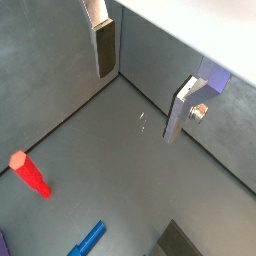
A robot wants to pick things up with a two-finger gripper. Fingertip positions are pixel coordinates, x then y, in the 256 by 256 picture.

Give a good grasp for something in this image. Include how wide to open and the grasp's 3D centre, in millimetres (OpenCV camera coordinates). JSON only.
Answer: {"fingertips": [[16, 187], [40, 158]], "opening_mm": 43, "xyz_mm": [-146, 50, 236]}

